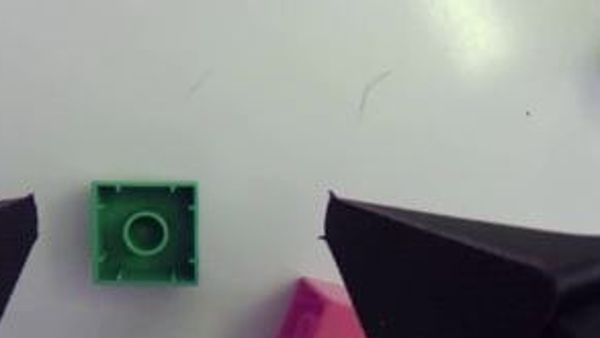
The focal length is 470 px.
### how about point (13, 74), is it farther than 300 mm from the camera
no

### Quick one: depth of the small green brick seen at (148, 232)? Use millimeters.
~134 mm

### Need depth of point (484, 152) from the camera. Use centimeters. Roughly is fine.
~18 cm

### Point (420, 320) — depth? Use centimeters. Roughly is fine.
~8 cm

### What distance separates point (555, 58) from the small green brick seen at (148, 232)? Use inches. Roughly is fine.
~8 in

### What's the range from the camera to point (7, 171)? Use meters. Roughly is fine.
~0.14 m

